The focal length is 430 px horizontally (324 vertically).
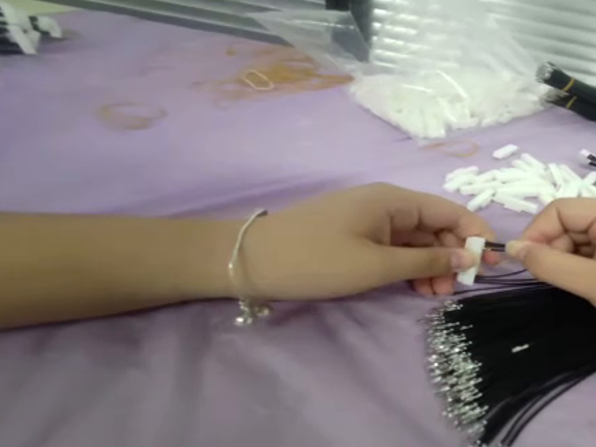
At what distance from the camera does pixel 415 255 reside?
185 millimetres

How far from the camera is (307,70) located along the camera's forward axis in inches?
21.82

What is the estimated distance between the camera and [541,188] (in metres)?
0.287

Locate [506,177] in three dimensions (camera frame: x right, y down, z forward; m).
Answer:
(0.150, -0.047, 0.302)

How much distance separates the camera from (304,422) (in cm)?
16.8

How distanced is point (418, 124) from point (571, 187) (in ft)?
0.545

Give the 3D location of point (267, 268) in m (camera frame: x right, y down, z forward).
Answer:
(-0.010, 0.023, 0.187)

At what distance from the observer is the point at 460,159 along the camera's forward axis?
0.337 meters

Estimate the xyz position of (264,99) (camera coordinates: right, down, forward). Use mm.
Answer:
(-29, -156, 457)

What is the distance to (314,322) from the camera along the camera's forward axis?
0.688 feet

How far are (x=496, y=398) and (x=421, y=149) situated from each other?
0.878 feet

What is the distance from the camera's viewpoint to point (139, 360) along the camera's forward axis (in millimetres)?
206

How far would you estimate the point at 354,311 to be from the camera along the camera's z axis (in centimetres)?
21.3

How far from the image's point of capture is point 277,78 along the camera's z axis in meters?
0.516
